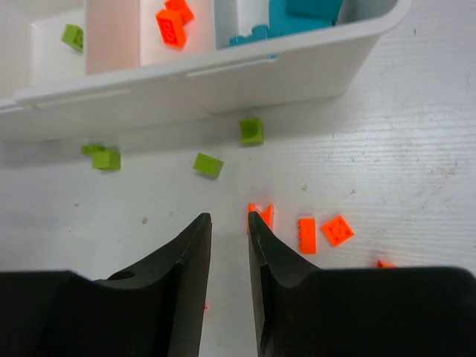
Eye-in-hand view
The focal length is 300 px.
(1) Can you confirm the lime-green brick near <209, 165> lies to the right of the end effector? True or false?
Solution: false
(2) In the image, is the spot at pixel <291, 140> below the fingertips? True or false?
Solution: false
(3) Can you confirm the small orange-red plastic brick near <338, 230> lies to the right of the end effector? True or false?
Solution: true
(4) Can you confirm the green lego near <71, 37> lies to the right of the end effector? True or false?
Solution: false
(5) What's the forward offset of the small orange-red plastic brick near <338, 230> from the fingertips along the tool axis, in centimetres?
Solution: 1.9 centimetres
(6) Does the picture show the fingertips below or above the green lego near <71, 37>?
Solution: below
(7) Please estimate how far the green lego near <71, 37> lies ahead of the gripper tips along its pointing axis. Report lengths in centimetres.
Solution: 17.7 centimetres
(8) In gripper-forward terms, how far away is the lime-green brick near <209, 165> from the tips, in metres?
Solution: 0.064 metres
